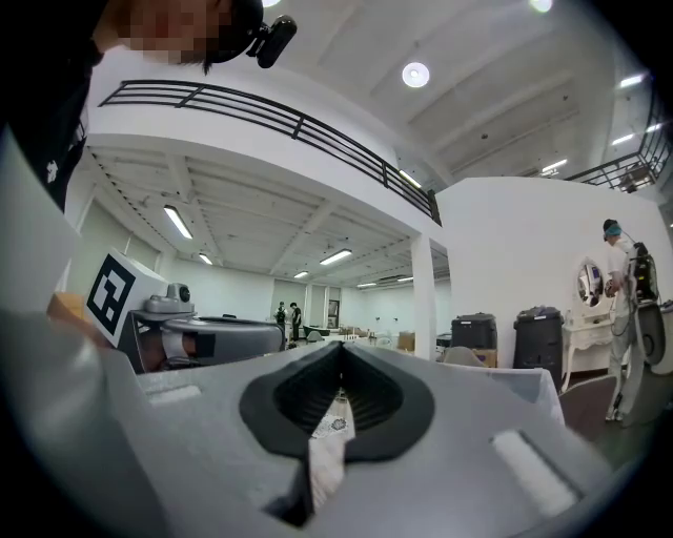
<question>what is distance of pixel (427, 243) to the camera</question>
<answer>233 cm.</answer>
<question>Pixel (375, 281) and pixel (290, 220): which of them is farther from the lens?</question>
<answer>Pixel (375, 281).</answer>
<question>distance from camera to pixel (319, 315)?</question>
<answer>605 cm.</answer>
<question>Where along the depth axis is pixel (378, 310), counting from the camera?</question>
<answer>654 cm.</answer>
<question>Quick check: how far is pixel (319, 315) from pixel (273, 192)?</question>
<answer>510 cm.</answer>
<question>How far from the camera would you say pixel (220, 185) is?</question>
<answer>167 cm.</answer>
